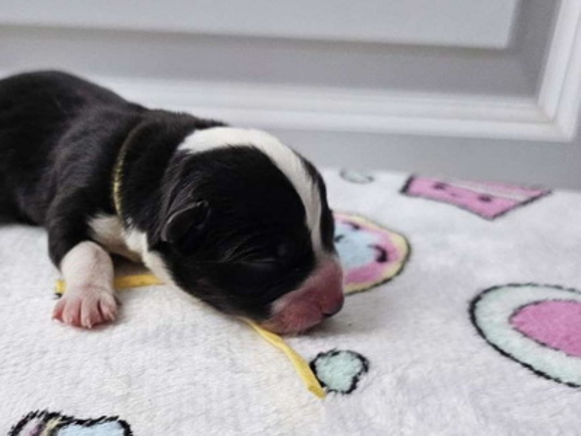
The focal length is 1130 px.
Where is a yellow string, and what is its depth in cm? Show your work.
Pixel: (263, 332)
Endpoints: (57, 282), (324, 393)
Size in pixels = √((324 - 57)² + (393 - 282)²) = 289 px
Physical size ≈ 10.0 cm
Depth = focal length × physical size / size in pixels = 1130 × 10.0 / 289 = 39.1 cm
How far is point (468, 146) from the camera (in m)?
0.60
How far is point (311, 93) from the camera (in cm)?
60.1
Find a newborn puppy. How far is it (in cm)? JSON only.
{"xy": [140, 199], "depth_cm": 43.9}
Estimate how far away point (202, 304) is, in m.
0.43
